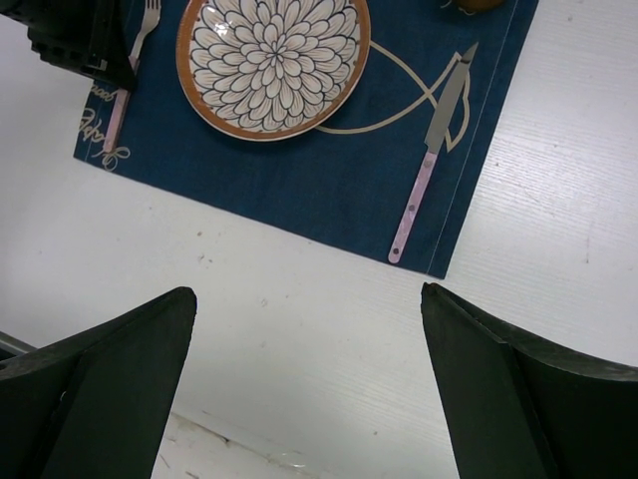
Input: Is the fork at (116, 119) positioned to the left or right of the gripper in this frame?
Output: left
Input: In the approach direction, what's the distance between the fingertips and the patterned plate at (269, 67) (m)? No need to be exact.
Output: 0.34 meters
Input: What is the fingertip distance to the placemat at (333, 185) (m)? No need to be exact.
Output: 0.28 meters
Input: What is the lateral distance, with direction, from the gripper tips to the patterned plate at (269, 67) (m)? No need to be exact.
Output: 0.05 meters left
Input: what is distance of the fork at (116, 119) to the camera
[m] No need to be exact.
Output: 0.47 meters
